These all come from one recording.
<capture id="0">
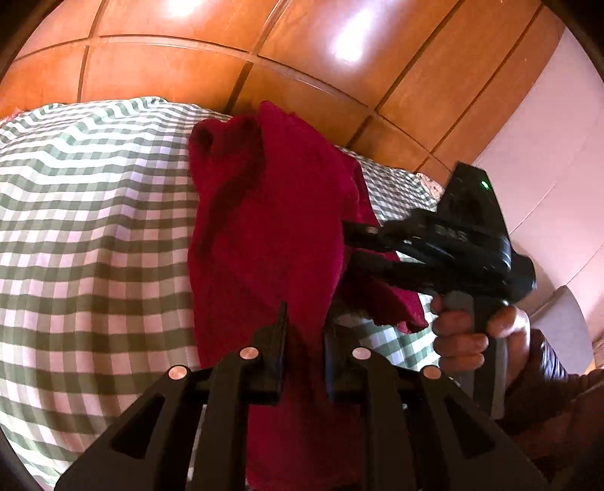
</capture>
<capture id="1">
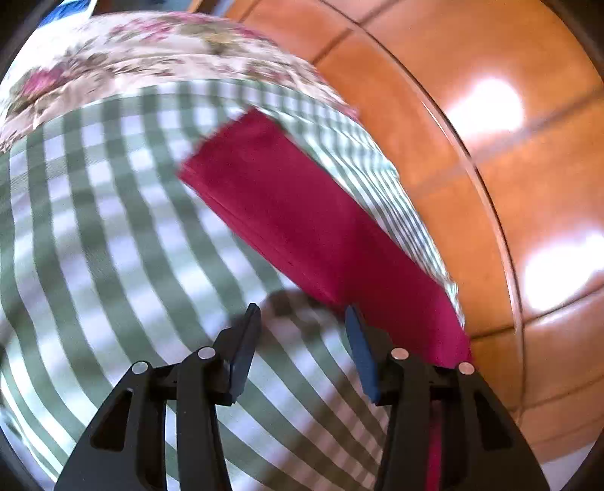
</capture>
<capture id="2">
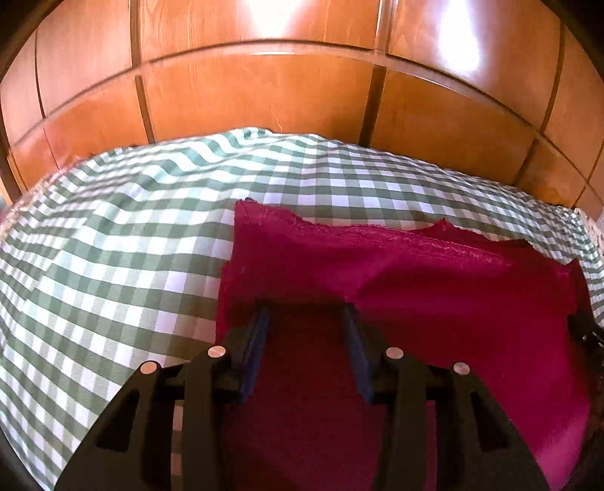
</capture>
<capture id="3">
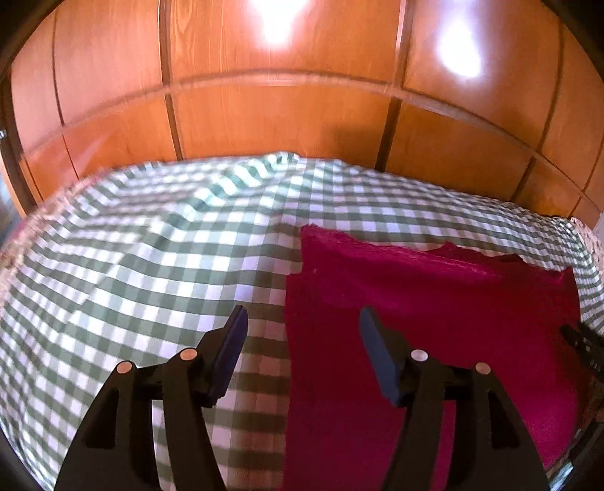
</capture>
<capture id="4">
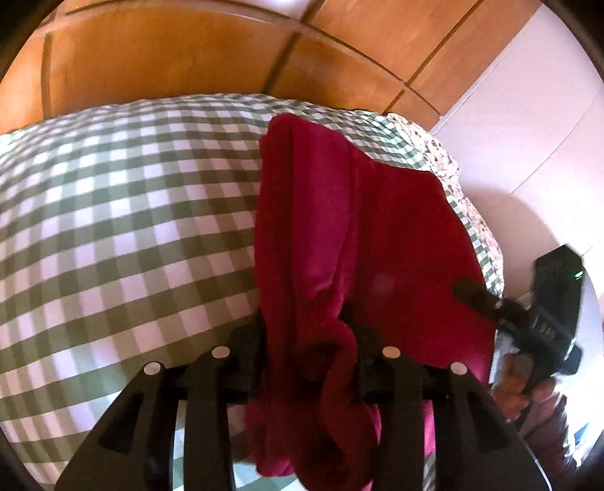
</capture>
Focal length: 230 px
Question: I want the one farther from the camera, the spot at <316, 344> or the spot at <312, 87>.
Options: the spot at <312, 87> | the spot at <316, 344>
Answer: the spot at <312, 87>

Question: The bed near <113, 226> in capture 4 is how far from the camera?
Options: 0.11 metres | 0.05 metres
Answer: 0.11 metres

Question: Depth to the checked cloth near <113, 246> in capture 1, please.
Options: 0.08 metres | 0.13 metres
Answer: 0.08 metres

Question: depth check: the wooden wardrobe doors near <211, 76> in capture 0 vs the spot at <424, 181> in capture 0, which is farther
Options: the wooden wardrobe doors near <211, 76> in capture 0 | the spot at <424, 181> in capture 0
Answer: the spot at <424, 181> in capture 0

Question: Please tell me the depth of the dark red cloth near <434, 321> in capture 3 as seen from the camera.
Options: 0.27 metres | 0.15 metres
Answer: 0.15 metres

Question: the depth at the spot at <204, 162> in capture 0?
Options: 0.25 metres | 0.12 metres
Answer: 0.25 metres

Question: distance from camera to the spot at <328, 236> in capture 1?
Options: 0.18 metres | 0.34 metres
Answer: 0.18 metres

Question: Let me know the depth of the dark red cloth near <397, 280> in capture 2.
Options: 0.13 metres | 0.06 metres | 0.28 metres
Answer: 0.13 metres

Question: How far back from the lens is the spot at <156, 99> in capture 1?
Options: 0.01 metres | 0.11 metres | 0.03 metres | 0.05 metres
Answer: 0.11 metres

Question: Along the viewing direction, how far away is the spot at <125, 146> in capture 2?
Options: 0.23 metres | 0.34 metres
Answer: 0.34 metres

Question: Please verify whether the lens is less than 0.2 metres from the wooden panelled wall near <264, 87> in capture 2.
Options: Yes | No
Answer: No

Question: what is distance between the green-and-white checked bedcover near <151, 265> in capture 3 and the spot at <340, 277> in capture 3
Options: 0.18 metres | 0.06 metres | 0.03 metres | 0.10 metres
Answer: 0.18 metres

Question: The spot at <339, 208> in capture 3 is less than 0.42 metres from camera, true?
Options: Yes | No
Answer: Yes

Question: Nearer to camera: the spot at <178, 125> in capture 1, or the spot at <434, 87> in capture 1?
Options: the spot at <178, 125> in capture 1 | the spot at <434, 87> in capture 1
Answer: the spot at <178, 125> in capture 1

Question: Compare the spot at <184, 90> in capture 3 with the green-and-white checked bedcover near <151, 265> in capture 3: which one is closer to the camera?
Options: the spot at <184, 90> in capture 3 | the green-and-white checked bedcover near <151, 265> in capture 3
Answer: the green-and-white checked bedcover near <151, 265> in capture 3

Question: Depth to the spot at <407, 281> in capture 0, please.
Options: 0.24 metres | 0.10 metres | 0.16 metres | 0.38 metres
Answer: 0.16 metres

